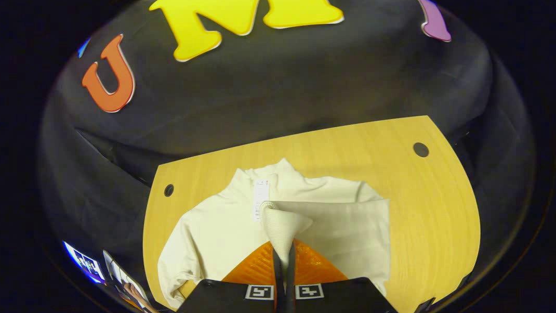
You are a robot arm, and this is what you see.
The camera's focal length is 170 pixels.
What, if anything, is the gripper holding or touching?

The gripper is holding a pinched fold of cream fabric.

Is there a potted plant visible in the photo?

No, there is not.

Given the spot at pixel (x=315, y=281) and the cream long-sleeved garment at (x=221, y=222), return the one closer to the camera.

the spot at pixel (x=315, y=281)

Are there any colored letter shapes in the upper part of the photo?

Yes, there are.

